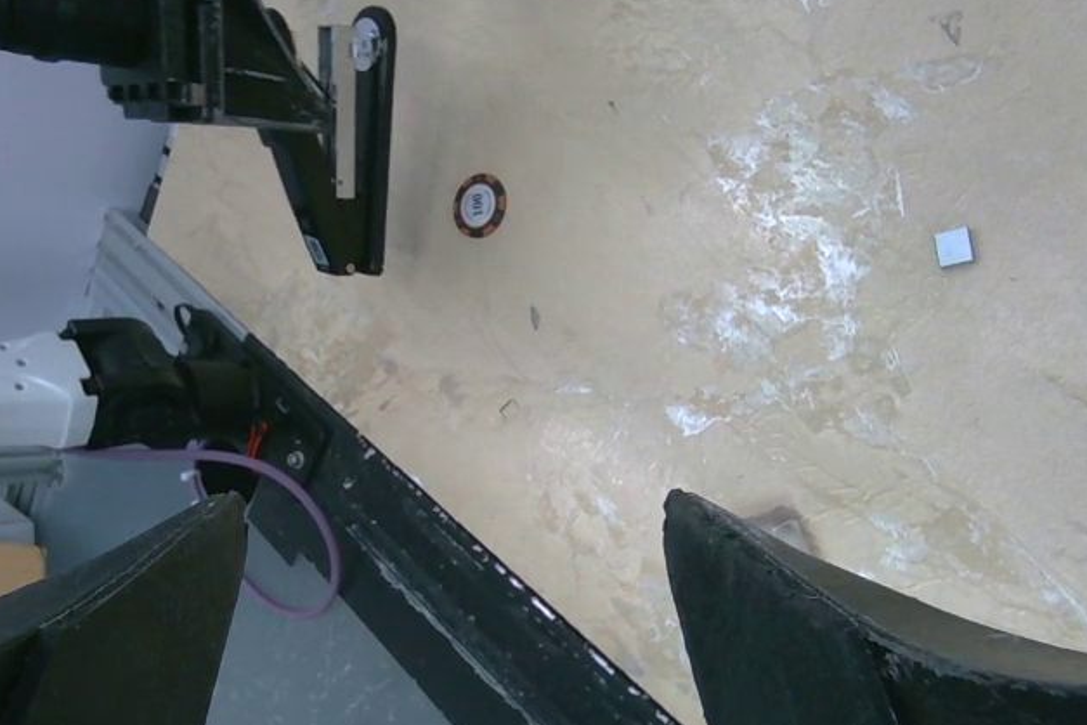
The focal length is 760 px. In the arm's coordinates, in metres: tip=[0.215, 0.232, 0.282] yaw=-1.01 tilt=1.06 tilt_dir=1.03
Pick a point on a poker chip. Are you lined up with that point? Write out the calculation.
Poker chip: at (481, 203)
Going straight down, the gripper lands at: (806, 503)
Error right in the image ≈ -0.182 m
Error up in the image ≈ 0.183 m
Image right, in the arm's axes = (cos(yaw), sin(yaw)) = (cos(-1.01), sin(-1.01)) = (0.532, -0.847)
Image up, in the arm's axes = (-sin(yaw), cos(yaw)) = (0.847, 0.532)
Move = error right · image right + error up · image up = -0.182 · (0.532, -0.847) + 0.183 · (0.847, 0.532) = (0.058, 0.252) m
New position = tip + move = (0.215, 0.232) + (0.058, 0.252) = (0.273, 0.484) m
Length of the move = √(0.058² + 0.252²) = 0.259 m
Lined up (within 0.02 m)? 0.259 ≥ 0.02, so no
